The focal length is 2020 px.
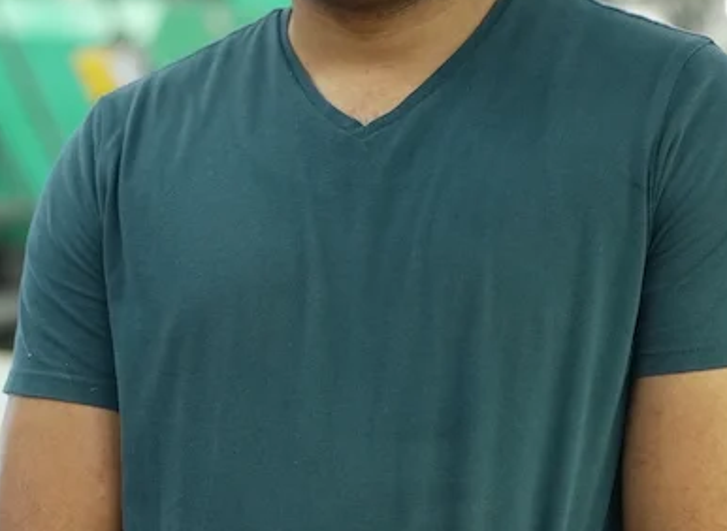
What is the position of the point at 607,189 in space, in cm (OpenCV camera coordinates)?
(17, -5, 139)

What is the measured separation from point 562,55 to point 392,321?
23cm

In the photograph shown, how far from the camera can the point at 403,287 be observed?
1396 millimetres

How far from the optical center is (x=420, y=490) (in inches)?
54.9

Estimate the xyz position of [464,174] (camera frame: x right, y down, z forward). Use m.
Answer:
(0.07, -0.06, 1.40)

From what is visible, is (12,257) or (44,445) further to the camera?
(12,257)

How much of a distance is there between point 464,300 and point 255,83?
0.24 m

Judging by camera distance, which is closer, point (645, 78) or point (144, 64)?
point (645, 78)

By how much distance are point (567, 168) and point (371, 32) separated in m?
0.19

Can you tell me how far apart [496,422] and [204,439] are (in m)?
0.21

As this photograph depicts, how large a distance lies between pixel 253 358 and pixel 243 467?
0.08 meters

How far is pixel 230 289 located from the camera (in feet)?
4.69

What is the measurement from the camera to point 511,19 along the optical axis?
4.86ft

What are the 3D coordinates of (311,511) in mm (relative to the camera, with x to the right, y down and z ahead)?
(-36, 171, 1415)

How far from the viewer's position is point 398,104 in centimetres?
145

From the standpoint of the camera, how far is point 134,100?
1.54 meters

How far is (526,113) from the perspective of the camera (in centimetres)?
142

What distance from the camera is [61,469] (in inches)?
59.9

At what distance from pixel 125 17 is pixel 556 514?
438 cm

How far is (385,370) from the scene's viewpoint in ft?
4.59
